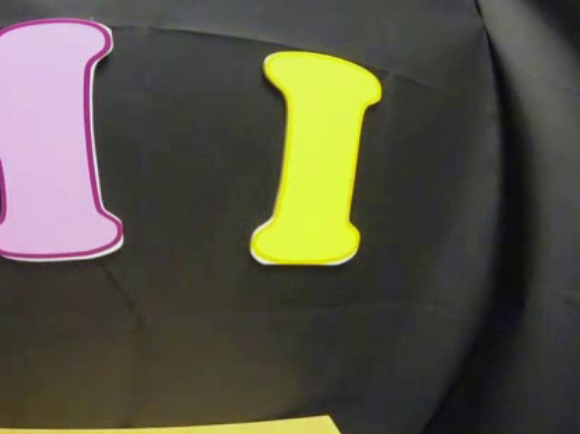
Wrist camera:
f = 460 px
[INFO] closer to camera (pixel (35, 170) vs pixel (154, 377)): Pixel (35, 170).
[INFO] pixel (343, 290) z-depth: 62.0 cm.
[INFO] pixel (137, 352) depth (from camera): 52.8 cm.
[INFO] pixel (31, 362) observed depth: 47.1 cm.
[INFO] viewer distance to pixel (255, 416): 65.1 cm.
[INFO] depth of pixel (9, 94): 37.6 cm.
